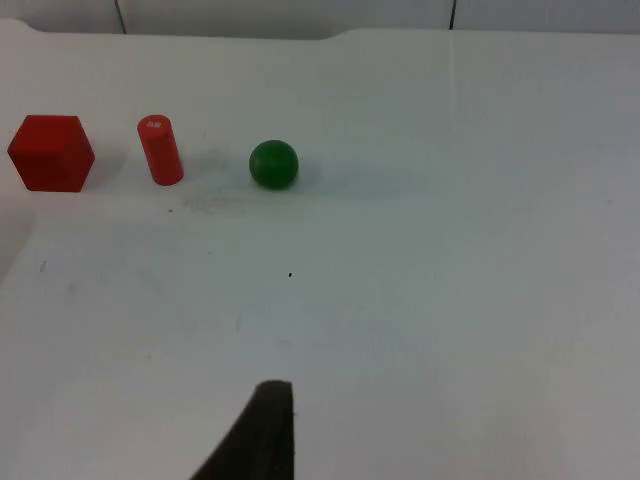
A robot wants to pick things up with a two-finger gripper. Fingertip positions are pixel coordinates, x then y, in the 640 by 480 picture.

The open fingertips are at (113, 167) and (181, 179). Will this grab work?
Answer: No

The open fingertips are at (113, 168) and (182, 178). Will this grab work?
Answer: No

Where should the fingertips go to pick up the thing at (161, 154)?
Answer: [[133, 158], [189, 146]]

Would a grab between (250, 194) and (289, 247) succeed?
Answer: No

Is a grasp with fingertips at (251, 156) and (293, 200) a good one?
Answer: Yes

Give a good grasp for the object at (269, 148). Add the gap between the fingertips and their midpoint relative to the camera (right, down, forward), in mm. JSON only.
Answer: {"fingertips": [[243, 171], [307, 171]], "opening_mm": 59, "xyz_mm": [-40, -79, 558]}

